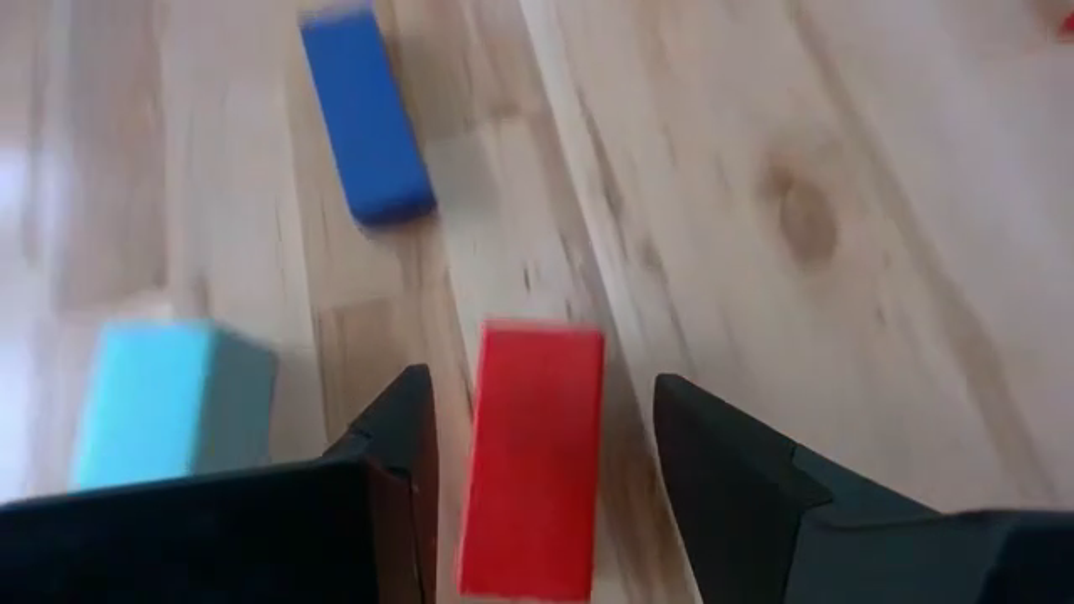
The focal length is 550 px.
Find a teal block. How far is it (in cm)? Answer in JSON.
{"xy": [168, 403], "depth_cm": 12.7}
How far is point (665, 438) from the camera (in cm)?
9.4
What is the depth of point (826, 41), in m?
0.177
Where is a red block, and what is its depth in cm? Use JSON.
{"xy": [536, 487], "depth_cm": 11.6}
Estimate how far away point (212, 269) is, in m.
0.168
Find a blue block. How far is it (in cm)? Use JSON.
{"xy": [363, 109], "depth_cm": 16.7}
